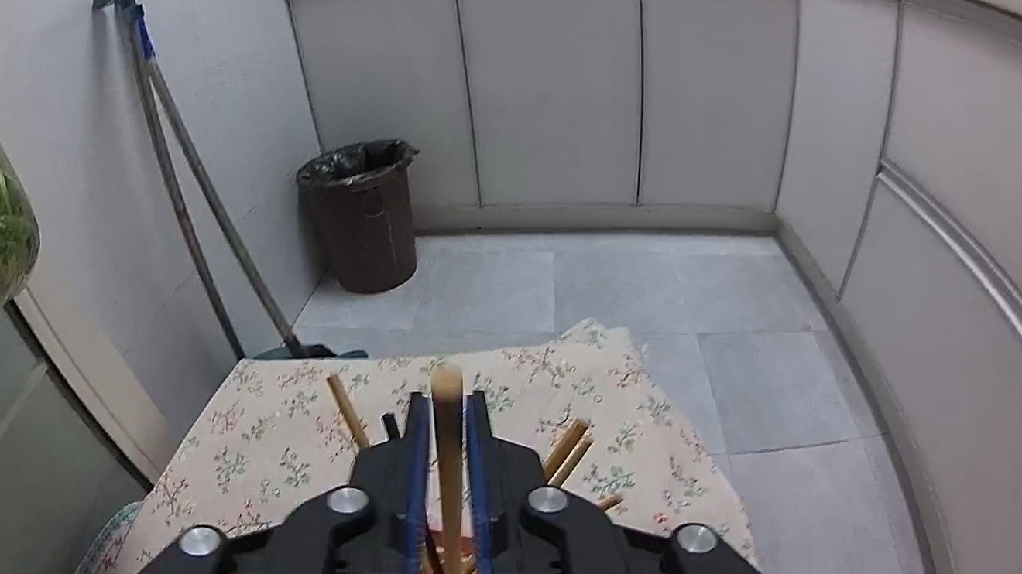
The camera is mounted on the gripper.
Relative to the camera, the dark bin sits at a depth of 95 centimetres.
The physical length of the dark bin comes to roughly 36 centimetres.
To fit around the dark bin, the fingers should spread 22 centimetres.
